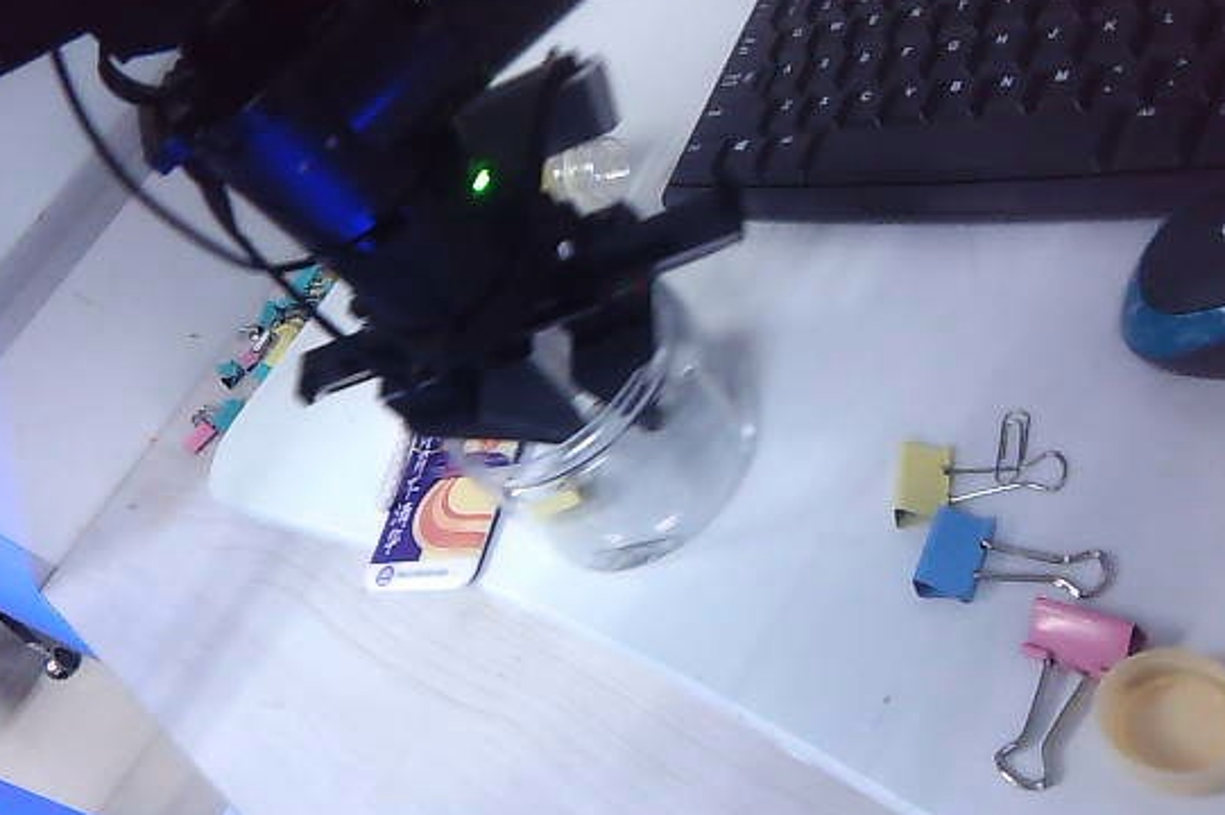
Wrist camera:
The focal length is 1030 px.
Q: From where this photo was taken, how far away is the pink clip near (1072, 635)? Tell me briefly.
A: The z-distance from the camera to the pink clip near (1072, 635) is 265 mm.
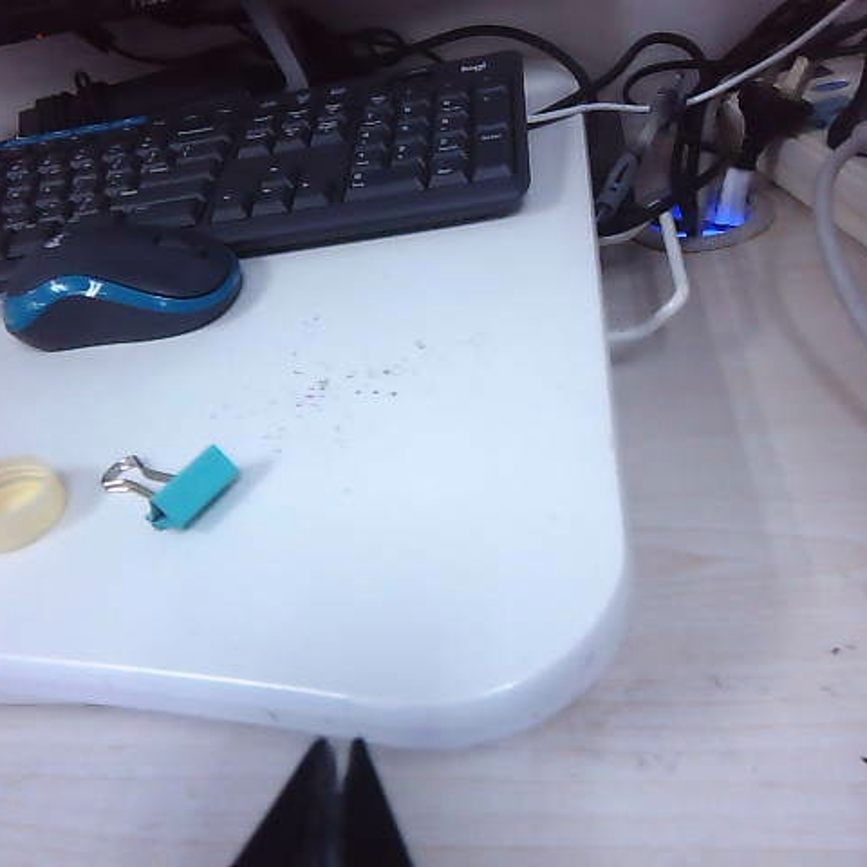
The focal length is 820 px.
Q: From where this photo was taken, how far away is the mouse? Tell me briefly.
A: The z-distance from the camera to the mouse is 322 mm.
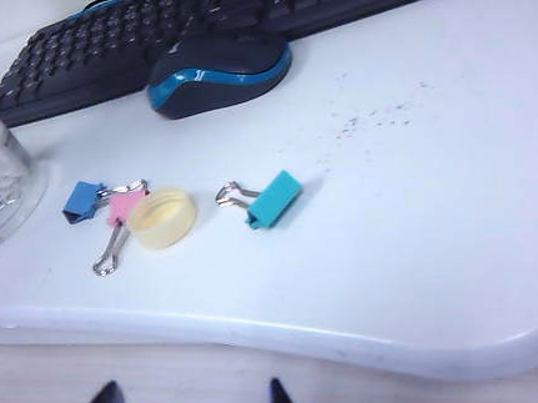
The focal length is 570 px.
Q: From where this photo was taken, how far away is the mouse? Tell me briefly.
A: The z-distance from the camera to the mouse is 339 mm.
